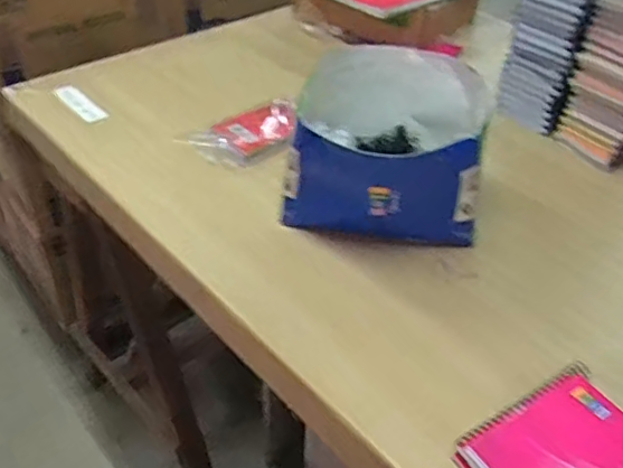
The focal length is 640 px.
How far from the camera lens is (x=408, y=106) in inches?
32.46

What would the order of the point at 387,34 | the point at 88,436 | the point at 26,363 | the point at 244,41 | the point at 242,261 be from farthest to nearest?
1. the point at 26,363
2. the point at 88,436
3. the point at 244,41
4. the point at 387,34
5. the point at 242,261

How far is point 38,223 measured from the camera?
56.01 inches

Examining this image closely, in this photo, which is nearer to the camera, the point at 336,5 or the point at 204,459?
the point at 336,5

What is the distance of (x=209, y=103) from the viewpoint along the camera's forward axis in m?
0.97

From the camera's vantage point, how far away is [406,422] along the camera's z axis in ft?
1.75

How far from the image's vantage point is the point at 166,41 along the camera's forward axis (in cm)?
124.5

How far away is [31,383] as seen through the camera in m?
1.70

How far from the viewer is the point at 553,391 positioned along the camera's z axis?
53.7cm

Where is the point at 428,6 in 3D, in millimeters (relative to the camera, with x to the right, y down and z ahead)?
(189, -367, 1031)

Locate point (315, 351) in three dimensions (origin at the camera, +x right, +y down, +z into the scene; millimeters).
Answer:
(4, 106, 581)

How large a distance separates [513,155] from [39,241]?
3.589ft

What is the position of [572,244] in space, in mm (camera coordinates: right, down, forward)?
(305, 12, 749)

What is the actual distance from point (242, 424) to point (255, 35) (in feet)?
2.75

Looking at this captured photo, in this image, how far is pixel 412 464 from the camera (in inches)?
19.84

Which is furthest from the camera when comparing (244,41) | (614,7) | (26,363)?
(26,363)

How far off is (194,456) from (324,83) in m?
0.83

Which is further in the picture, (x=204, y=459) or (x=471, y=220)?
(x=204, y=459)

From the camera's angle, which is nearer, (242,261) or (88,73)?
(242,261)

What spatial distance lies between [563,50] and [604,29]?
6.5cm

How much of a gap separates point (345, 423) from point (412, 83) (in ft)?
1.47

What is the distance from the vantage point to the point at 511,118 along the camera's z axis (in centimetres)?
95.7

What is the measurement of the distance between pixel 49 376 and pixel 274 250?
1291mm
